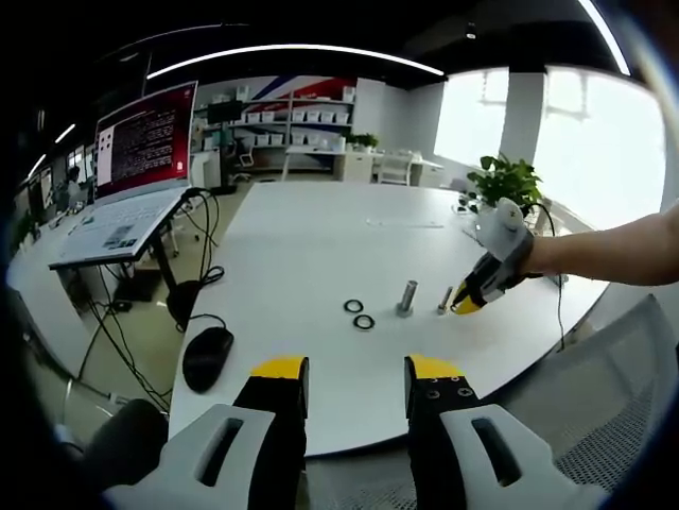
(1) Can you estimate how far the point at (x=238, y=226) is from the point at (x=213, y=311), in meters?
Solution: I'd say 0.373 meters.
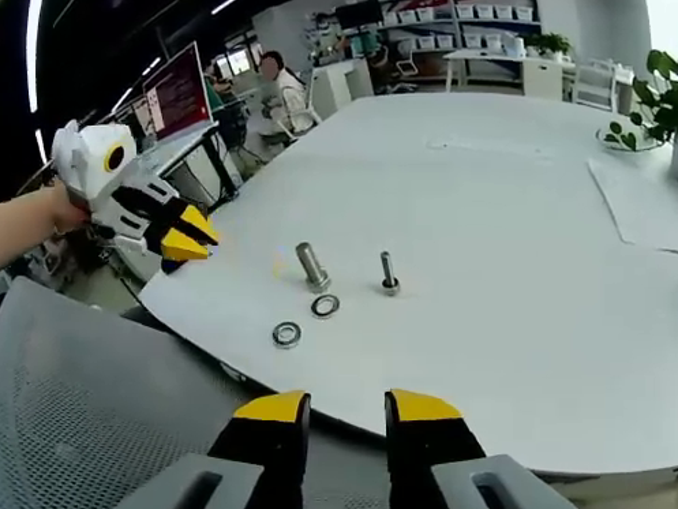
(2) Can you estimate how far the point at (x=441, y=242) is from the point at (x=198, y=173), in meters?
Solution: I'd say 2.088 meters.
